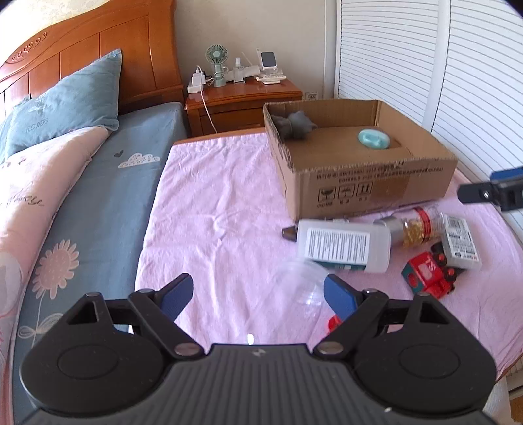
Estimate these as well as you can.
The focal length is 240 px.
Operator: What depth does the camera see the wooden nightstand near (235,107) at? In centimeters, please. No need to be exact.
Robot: 89 cm
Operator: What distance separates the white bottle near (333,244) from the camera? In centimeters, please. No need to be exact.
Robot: 20 cm
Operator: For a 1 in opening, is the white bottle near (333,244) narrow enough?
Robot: no
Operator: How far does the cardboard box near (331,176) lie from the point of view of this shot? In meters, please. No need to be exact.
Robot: 0.25 m
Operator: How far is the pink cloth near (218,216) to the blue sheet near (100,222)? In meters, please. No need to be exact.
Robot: 0.32 m
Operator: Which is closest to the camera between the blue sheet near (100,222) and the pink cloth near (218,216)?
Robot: the pink cloth
